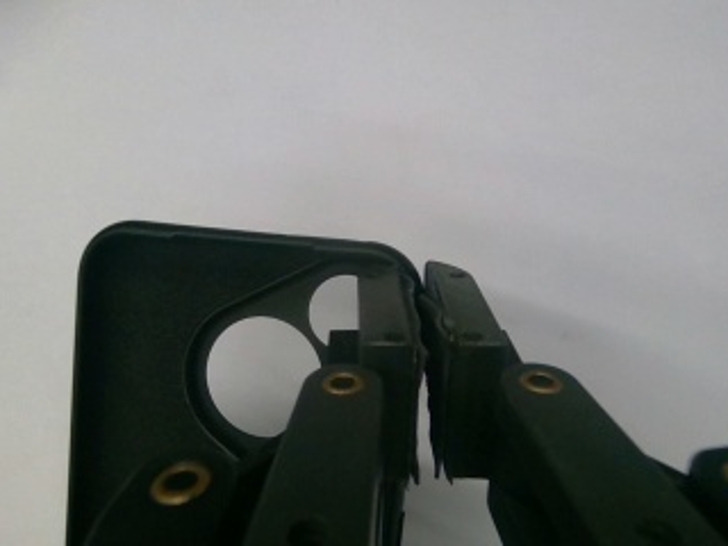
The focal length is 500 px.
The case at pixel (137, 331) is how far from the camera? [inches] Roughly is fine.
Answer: 4 in.
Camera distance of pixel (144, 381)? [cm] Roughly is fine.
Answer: 10 cm.
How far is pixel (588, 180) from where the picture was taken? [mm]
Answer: 200 mm.
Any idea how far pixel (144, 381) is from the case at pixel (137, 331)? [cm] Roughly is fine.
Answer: 1 cm.
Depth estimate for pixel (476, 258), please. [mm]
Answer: 192 mm.
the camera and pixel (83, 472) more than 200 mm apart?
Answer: Nope.
